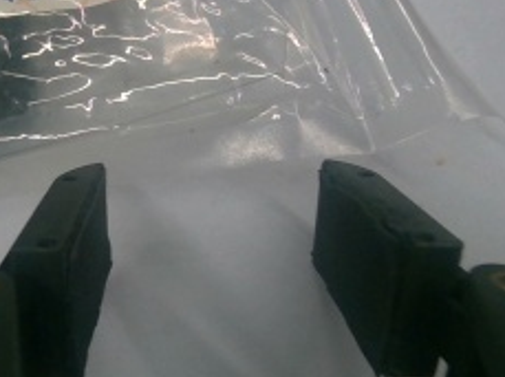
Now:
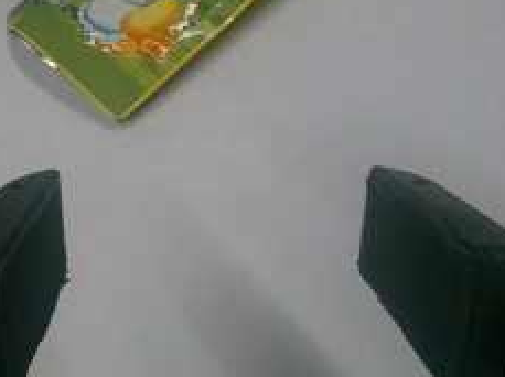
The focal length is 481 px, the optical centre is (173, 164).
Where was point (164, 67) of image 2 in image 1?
out of view
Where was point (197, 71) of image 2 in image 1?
out of view
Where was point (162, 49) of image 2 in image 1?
out of view
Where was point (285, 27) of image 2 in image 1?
out of view
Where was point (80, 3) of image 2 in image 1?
out of view
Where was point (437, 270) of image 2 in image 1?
on the gripper
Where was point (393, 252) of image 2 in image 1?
on the gripper
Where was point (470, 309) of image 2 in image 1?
on the gripper
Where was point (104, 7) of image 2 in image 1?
out of view
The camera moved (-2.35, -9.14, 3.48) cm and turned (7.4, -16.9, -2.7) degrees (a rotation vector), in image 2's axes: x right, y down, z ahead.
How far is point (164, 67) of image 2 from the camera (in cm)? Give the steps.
Match in image 1: out of view, so can't triangulate
Estimated depth ≈ 21.8 cm
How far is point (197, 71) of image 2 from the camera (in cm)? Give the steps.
Match in image 1: out of view, so can't triangulate
Estimated depth ≈ 22.3 cm
